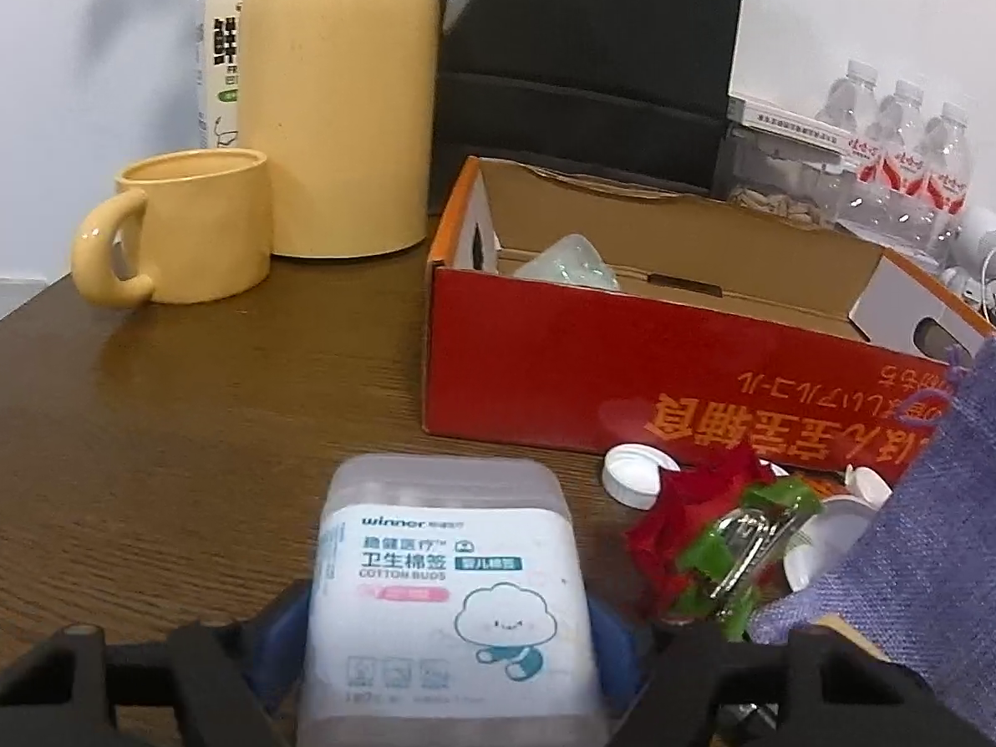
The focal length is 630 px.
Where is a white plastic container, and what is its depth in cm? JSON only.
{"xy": [451, 644], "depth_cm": 11.3}
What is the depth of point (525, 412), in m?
0.240
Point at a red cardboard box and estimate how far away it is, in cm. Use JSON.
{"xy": [767, 331], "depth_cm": 20.3}
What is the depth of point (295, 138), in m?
0.352
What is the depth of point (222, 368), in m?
0.284
